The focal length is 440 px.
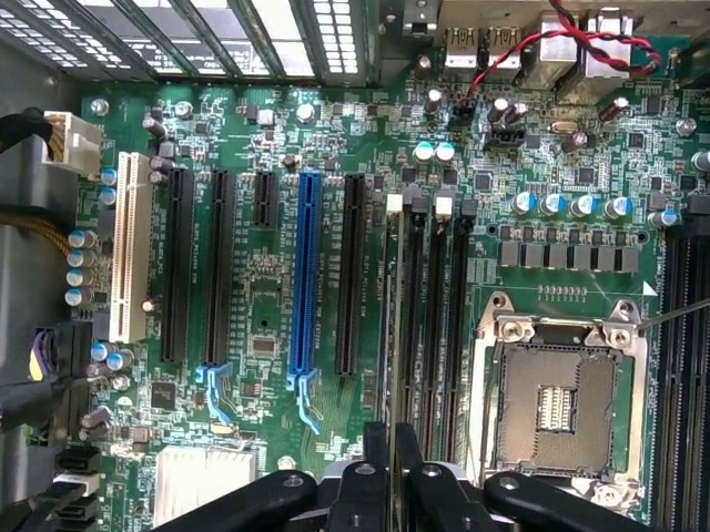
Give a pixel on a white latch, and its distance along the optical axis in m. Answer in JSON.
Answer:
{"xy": [393, 203], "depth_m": 0.183}

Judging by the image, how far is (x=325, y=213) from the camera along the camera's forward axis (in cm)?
20.4

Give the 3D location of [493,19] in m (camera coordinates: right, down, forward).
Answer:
(0.056, -0.102, 0.176)

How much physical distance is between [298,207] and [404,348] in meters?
0.080

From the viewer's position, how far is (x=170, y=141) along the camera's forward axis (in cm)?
20.8

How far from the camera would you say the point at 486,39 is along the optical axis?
0.609 feet

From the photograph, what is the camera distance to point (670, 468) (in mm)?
192

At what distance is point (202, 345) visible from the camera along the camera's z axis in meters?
0.200

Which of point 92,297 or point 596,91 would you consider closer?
point 596,91

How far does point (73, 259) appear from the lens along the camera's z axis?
0.202m

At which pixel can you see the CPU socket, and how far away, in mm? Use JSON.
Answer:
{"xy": [555, 400], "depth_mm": 196}

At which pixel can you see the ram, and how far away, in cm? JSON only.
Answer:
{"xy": [389, 366], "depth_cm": 20.1}

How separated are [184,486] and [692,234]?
247 millimetres

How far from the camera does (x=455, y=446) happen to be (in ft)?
0.653

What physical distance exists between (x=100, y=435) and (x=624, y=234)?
0.263 metres

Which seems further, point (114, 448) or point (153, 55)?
point (114, 448)

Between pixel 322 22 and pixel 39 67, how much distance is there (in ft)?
0.447

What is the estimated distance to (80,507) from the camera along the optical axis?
203mm

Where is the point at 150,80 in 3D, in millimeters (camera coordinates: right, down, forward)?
(-97, -91, 207)
